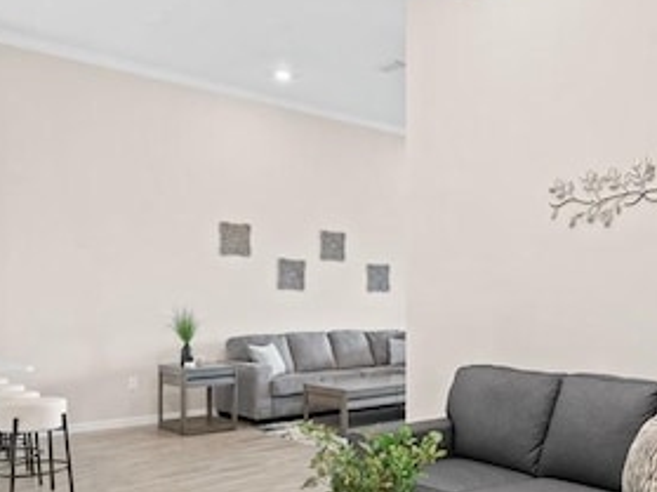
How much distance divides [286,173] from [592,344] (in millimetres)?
5371

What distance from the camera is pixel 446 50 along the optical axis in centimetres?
458

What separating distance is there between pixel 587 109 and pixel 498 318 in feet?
4.17

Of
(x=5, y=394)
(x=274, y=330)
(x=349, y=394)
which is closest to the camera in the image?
(x=5, y=394)

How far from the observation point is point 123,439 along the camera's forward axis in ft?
22.2

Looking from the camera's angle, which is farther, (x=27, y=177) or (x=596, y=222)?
(x=27, y=177)

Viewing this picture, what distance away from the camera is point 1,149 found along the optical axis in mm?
6824

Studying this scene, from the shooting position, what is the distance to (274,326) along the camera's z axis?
835 centimetres

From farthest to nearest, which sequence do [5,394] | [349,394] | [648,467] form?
[349,394] > [5,394] > [648,467]

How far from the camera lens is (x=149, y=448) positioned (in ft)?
20.7

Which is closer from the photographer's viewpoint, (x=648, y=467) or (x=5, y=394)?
(x=648, y=467)

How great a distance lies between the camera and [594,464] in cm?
293

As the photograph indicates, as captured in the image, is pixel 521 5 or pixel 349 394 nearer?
pixel 521 5

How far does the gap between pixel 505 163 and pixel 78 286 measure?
14.6 feet

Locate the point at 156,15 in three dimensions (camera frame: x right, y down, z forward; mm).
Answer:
(-1251, -1750, 6209)

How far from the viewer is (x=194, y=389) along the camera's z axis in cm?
766

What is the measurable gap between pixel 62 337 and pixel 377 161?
13.7ft

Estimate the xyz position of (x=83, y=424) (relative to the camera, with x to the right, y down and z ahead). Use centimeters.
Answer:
(-216, 165, 706)

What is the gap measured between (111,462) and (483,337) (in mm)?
3203

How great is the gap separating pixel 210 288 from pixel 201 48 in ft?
7.79

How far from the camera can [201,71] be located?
25.1ft

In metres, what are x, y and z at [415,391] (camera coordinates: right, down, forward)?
(0.58, 0.95, 4.68)

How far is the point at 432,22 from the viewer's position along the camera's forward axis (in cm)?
468
